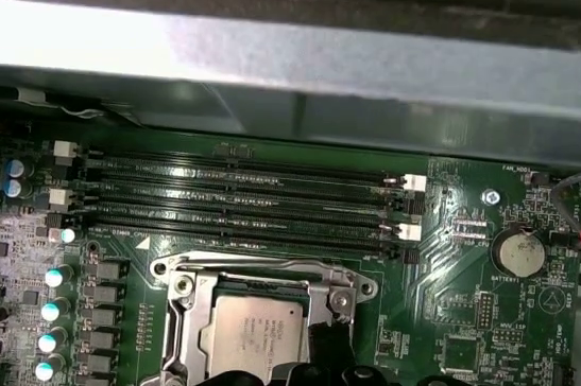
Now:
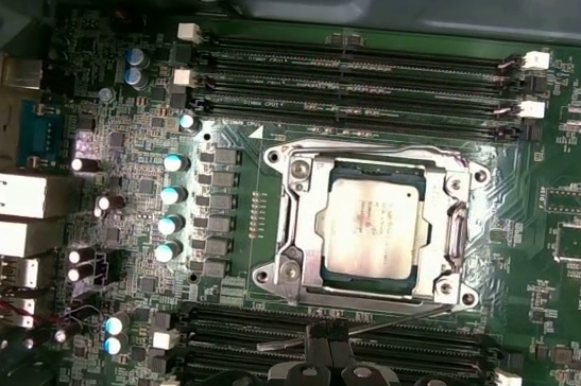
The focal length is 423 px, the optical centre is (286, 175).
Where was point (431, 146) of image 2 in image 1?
[317, 261]
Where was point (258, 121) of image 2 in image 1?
[145, 231]
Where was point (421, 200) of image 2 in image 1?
[304, 317]
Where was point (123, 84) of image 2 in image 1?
[5, 194]
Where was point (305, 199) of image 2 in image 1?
[189, 315]
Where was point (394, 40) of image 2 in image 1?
[281, 152]
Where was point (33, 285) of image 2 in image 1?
out of view
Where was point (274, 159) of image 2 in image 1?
[161, 270]
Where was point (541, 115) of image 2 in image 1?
[418, 237]
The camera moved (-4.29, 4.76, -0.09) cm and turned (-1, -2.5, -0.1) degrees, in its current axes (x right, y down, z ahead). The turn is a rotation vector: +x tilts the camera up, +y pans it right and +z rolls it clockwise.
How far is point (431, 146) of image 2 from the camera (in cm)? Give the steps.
Match in image 1: (317, 261)
Lens distortion: small
Corrected for the turn = (317, 261) rotated by (1, 2.5, 0.1) degrees = (335, 254)
Disparity in y = 254 − 146 = 108 px
Pixels from centre = 254 − 175 = 79 px
Depth = (focal length × move down − pixels from centre × move ahead) / disparity = (423 × 4.76 − 79 × (-0.09)) / 108 = (2013.48 − (-7.11)) / 108 = 2020.59 / 108 = 18.7 cm
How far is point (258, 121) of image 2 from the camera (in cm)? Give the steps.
Match in image 1: (145, 231)
Lens distortion: small
Corrected for the turn = (145, 231) rotated by (1, 2.5, 0.1) degrees = (165, 223)
Disparity in y = 223 − 121 = 102 px
Pixels from centre = 223 − 175 = 48 px
Depth = (focal length × move down − pixels from centre × move ahead) / disparity = (423 × 4.76 − 48 × (-0.09)) / 102 = (2013.48 − (-4.32)) / 102 = 2017.8 / 102 = 19.8 cm
